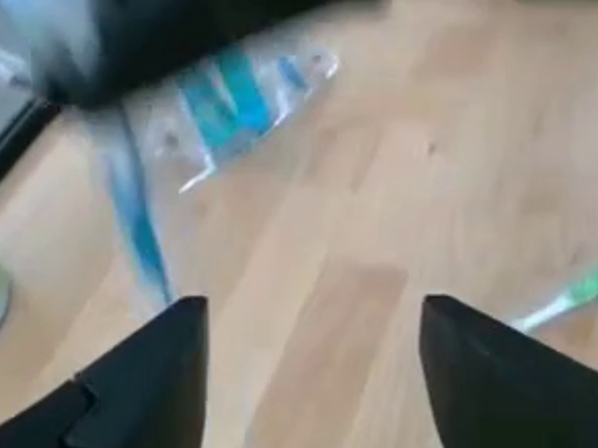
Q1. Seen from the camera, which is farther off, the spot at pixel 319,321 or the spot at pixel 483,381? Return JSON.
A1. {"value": "spot at pixel 319,321"}

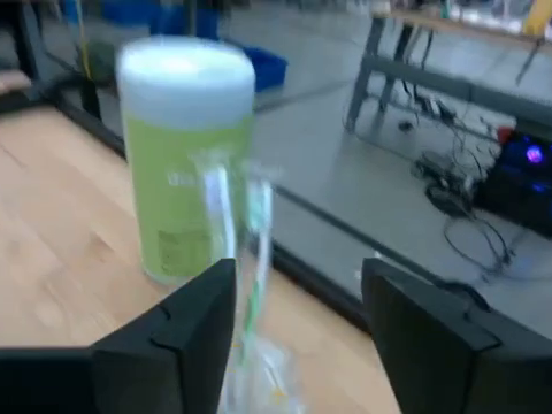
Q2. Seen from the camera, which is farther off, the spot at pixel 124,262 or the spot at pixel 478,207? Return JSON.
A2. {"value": "spot at pixel 478,207"}

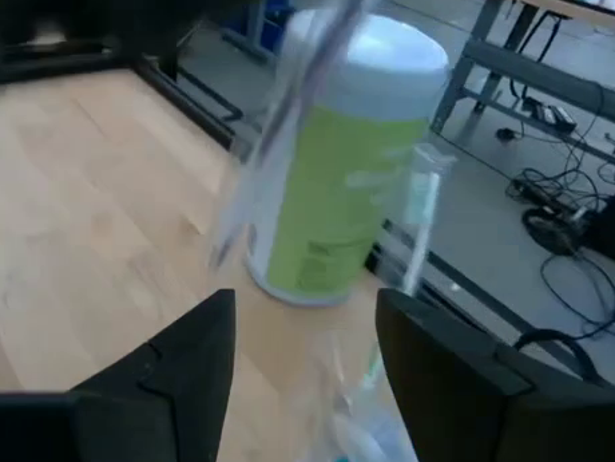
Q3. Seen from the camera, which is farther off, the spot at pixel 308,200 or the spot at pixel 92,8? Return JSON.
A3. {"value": "spot at pixel 308,200"}

